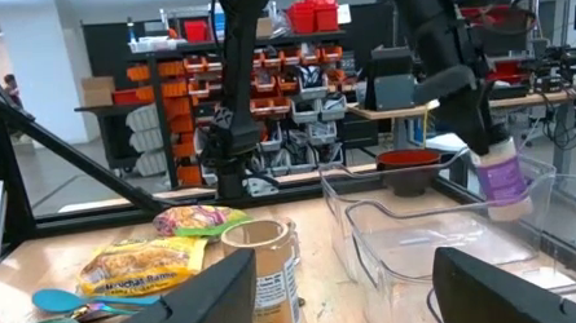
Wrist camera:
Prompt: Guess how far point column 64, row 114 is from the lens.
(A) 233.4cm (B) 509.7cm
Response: (B)

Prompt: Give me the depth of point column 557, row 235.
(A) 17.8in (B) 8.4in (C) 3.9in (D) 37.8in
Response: (A)

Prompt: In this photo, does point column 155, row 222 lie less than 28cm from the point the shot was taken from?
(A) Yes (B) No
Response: (B)

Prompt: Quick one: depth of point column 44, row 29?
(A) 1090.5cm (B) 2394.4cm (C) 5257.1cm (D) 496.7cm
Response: (D)

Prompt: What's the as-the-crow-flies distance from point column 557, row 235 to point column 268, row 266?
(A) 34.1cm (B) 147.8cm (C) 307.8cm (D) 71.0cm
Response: (A)

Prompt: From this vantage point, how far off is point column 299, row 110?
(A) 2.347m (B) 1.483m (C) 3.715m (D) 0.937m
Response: (A)

